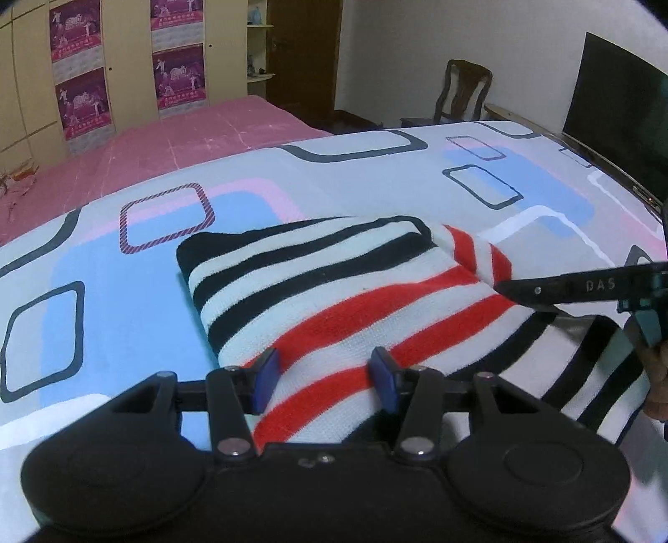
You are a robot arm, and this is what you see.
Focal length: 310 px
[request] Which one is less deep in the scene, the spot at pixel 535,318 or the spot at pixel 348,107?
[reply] spot at pixel 535,318
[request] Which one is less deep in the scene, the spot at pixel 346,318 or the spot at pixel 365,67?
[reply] spot at pixel 346,318
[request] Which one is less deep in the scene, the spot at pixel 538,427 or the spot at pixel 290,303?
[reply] spot at pixel 538,427
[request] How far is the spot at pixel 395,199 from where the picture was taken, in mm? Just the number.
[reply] 359
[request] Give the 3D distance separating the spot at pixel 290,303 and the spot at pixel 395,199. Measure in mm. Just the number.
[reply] 235
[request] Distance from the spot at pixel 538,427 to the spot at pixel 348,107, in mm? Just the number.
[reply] 3765
